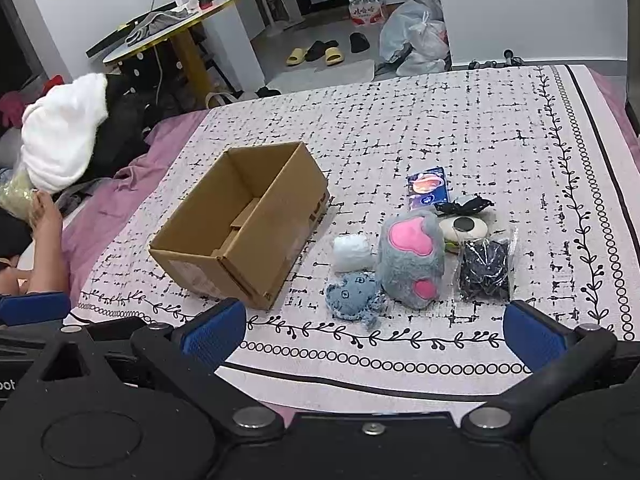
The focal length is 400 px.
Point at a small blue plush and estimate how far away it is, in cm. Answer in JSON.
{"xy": [353, 296], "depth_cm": 43.2}
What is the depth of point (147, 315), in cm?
49.3
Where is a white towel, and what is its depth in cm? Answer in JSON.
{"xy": [62, 136], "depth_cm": 84.5}
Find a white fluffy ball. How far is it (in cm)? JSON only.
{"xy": [352, 251], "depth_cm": 45.7}
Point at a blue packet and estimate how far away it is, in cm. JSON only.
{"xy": [428, 186], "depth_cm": 53.9}
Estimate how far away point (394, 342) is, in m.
0.402
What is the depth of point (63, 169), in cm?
83.7
